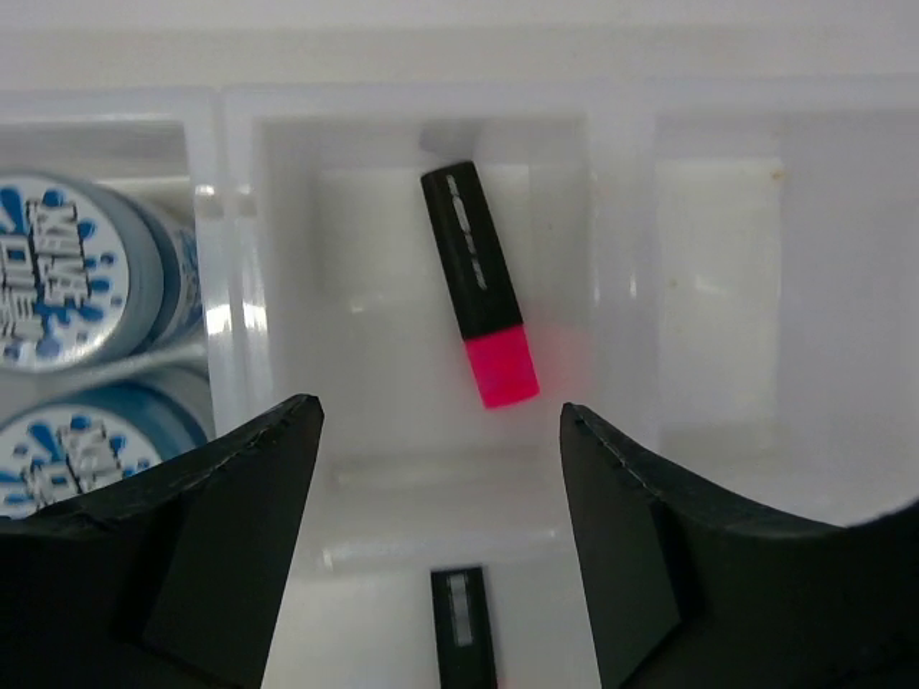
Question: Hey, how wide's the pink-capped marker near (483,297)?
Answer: 0.026 m

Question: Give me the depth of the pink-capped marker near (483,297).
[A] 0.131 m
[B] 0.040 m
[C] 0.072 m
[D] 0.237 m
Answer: [D]

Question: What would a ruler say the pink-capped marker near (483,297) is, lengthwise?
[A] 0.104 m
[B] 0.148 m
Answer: [A]

